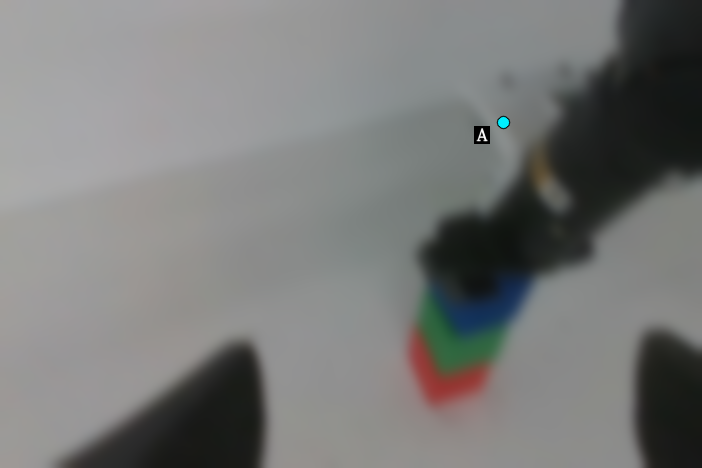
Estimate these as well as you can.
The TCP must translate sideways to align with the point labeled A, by 0.04 m to the right.
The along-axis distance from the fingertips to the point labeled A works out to 0.22 m.
